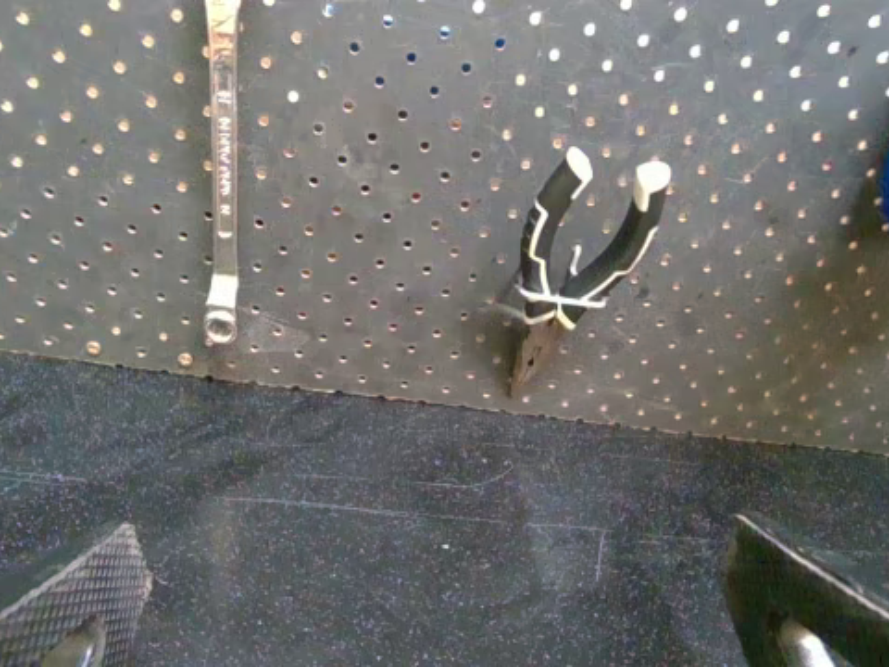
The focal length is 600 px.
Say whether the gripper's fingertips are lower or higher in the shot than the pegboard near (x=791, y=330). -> Lower.
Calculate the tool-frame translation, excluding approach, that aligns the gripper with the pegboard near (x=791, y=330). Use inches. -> Right: 8.4 inches and down: 3.5 inches.
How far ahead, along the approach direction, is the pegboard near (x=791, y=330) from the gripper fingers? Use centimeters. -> 27.6 centimeters.
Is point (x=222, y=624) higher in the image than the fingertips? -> No.
